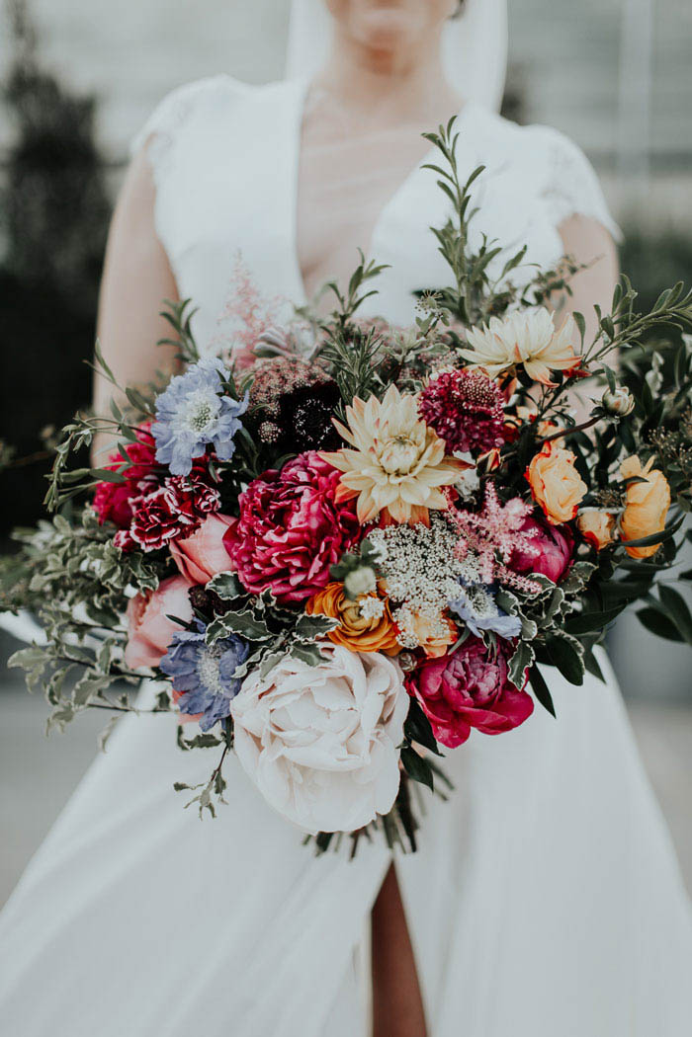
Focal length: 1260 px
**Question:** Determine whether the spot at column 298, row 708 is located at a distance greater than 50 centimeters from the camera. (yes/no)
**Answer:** yes

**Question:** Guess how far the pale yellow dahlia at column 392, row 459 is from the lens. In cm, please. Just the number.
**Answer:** 86.2

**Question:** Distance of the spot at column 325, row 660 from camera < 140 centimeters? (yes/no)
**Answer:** yes

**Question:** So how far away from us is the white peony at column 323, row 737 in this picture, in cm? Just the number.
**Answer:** 86.9

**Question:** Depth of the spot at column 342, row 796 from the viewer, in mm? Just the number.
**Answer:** 893

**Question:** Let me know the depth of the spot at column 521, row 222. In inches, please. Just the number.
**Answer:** 49.7

